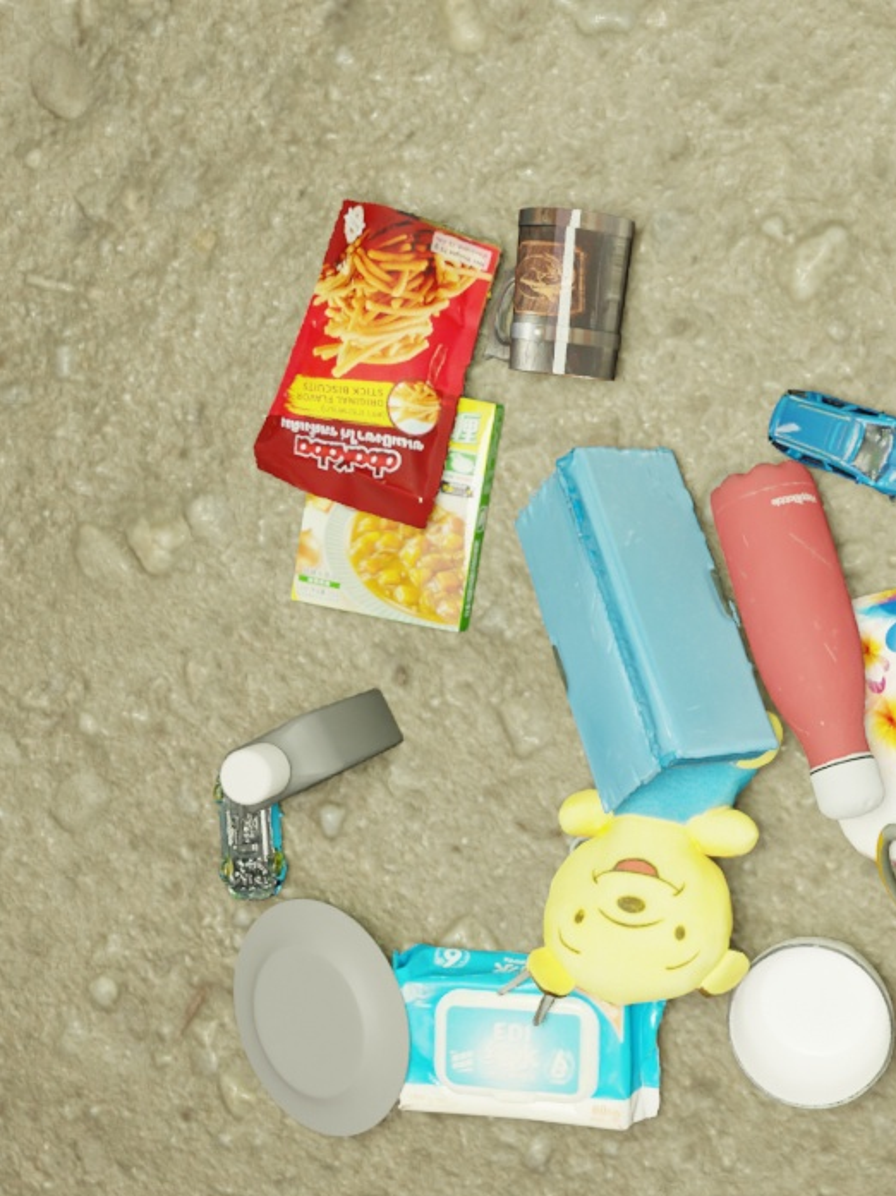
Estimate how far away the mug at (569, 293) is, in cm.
109.0
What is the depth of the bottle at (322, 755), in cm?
109.7
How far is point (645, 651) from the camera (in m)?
1.02
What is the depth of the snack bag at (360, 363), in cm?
111.0
